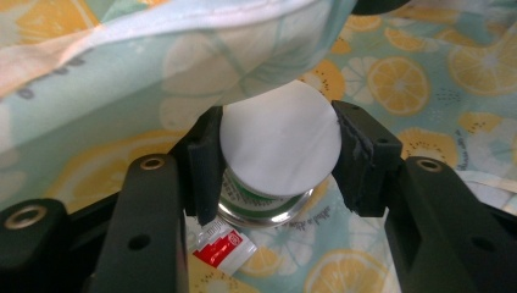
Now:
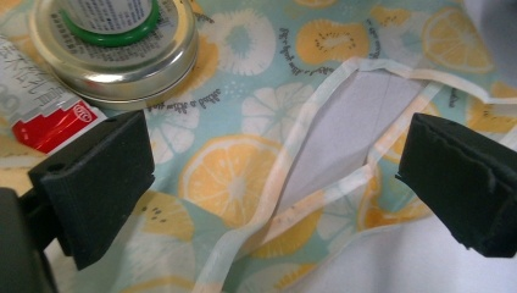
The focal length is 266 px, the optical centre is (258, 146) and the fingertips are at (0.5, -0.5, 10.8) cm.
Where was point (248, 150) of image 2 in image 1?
[356, 265]
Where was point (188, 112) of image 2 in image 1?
[306, 229]
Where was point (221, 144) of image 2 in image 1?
[333, 257]
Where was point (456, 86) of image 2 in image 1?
out of view
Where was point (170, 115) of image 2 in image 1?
[293, 233]
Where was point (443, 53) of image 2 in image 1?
out of view
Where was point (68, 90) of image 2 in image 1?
[224, 222]
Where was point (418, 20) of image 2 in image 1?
[509, 127]
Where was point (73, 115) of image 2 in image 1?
[228, 241]
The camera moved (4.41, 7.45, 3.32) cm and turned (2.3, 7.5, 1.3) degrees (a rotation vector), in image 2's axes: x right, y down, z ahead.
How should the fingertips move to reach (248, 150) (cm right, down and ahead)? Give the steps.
In image 1: (356, 265)
Lens distortion: small
With the camera's turn undone = (356, 265) rotated by (-2.3, -7.5, -1.3) degrees = (322, 271)
Parallax in y = 271 − 150 = 121 px
Pixels from centre = 271 − 146 = 125 px
Depth = (focal length × move down − pixels from centre × move ahead) ÷ parallax = (266 × 7.45 − 125 × 3.32) ÷ 121 = (1981.7 − 415) ÷ 121 = 1566.7 ÷ 121 = 12.9 cm
Right of the camera = (x − centre x) × depth ÷ focal length = (248 − 258) × 12.9 ÷ 266 = -0.5 cm
Down from the camera = (y − centre y) × depth ÷ focal length = (150 − 146) × 12.9 ÷ 266 = 0.2 cm
From the fingertips = (right, down, depth) − fingertips = (-0.5, 0.2, 12.9) − (0.5, -0.5, 10.8) = (-1.0, 0.7, 2.1) cm
Between the fingers? no
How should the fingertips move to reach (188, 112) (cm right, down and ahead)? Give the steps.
In image 1: (306, 229)
Lens distortion: small
With the camera's turn undone = (306, 229) rotated by (-2.3, -7.5, -1.3) degrees = (273, 239)
Parallax in y = 239 − 112 = 127 px
Pixels from centre = 239 − 146 = 93 px
Depth = (focal length × move down − pixels from centre × move ahead) ÷ parallax = (266 × 7.45 − 93 × 3.32) ÷ 127 = (1981.7 − 308.76) ÷ 127 = 1672.94 ÷ 127 = 13.2 cm
Right of the camera = (x − centre x) × depth ÷ focal length = (188 − 258) × 13.2 ÷ 266 = -3.5 cm
Down from the camera = (y − centre y) × depth ÷ focal length = (112 − 146) × 13.2 ÷ 266 = -1.7 cm
From the fingertips = (right, down, depth) − fingertips = (-3.5, -1.7, 13.2) − (0.5, -0.5, 10.8) = (-4.0, -1.2, 2.4) cm
Between the fingers? no
